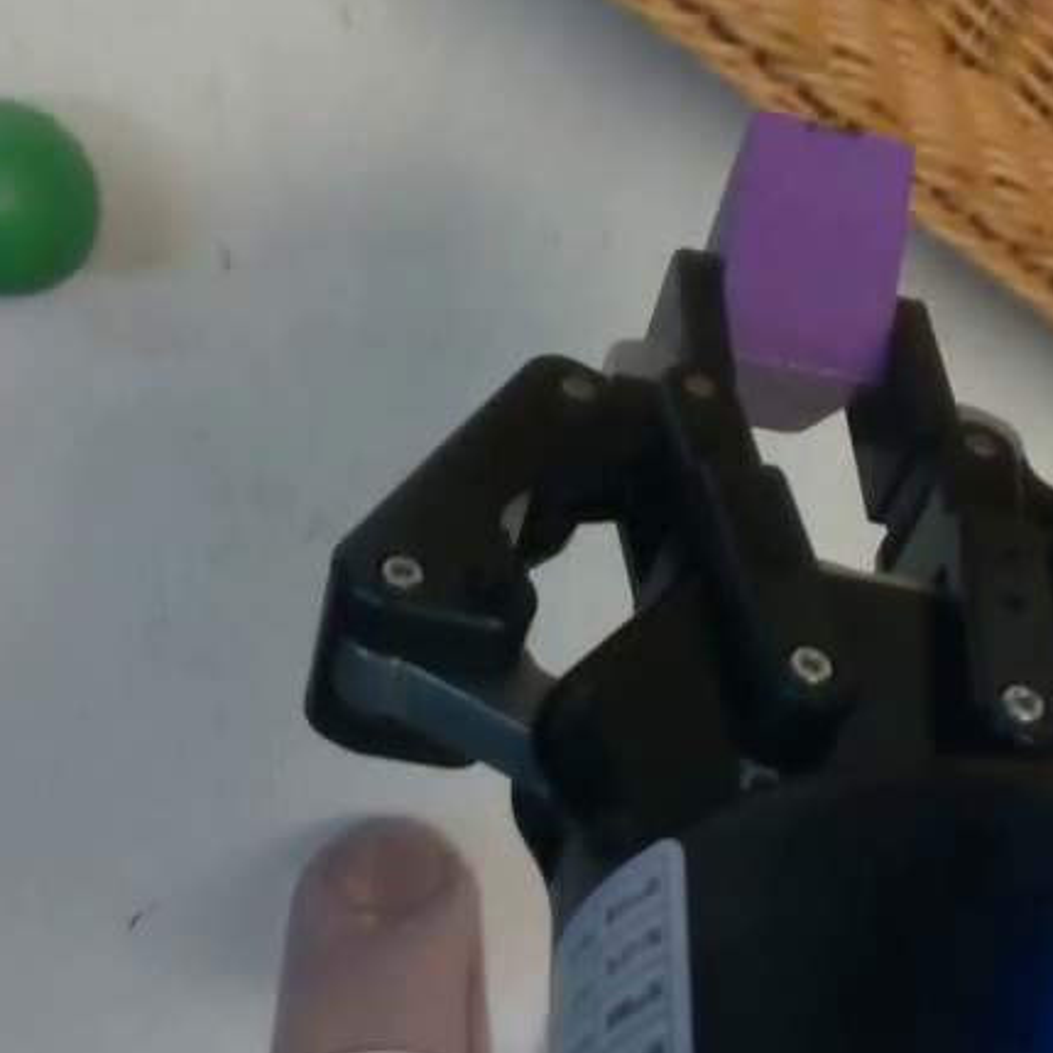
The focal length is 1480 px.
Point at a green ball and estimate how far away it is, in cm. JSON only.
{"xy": [1, 194], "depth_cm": 33.1}
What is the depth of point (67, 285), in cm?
38.1
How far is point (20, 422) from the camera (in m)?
0.403
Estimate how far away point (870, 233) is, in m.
0.220
